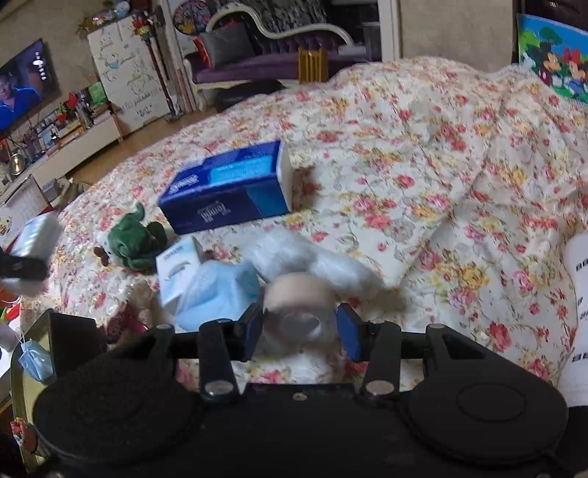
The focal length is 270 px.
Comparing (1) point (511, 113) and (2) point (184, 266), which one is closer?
(2) point (184, 266)

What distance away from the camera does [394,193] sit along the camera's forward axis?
0.296m

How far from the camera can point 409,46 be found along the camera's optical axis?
58.1 cm

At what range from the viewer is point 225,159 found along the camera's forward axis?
31.3 centimetres

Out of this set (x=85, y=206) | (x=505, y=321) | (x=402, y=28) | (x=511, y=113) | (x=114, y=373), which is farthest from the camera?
(x=402, y=28)

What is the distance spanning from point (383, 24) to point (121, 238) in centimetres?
81.9

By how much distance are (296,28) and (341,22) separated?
335 mm

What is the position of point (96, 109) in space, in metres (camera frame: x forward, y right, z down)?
(1.715, -1.824, -1.197)

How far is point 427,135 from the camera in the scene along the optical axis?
1.260 ft

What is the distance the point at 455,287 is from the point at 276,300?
15.6cm

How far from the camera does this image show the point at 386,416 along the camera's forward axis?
0.155 feet

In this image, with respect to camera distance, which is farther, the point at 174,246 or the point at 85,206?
the point at 85,206

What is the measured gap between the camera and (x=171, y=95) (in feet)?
6.616

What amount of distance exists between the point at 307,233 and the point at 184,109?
7.952 ft

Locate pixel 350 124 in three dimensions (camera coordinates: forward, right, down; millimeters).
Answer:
(463, 88, -217)

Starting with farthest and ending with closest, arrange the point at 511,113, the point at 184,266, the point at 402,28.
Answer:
the point at 402,28 > the point at 511,113 > the point at 184,266

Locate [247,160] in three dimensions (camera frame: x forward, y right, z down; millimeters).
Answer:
(297, -62, -93)

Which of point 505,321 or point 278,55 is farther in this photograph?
point 278,55

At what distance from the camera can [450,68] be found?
47.7 centimetres

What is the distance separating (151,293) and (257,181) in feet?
0.513

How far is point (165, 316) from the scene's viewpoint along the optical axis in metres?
0.238

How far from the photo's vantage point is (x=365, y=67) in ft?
1.643

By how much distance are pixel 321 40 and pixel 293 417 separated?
78.02 inches
